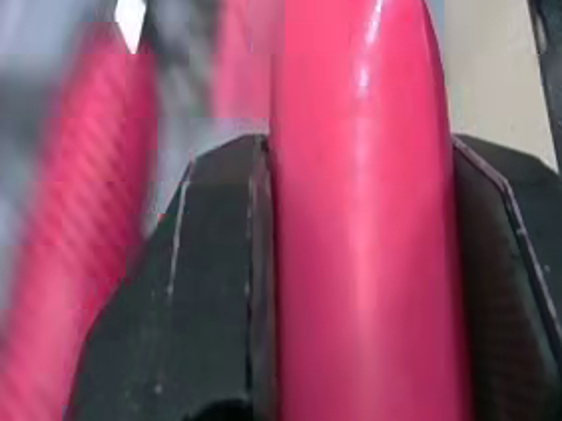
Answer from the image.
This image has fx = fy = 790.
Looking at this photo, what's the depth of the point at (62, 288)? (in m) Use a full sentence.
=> The image puts the point at (62, 288) at a depth of 0.155 metres.
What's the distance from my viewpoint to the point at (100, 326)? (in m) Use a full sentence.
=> The range from the camera to the point at (100, 326) is 0.062 metres.
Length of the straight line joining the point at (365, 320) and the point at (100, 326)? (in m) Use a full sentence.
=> The 3D distance between the point at (365, 320) and the point at (100, 326) comes to 0.024 metres.
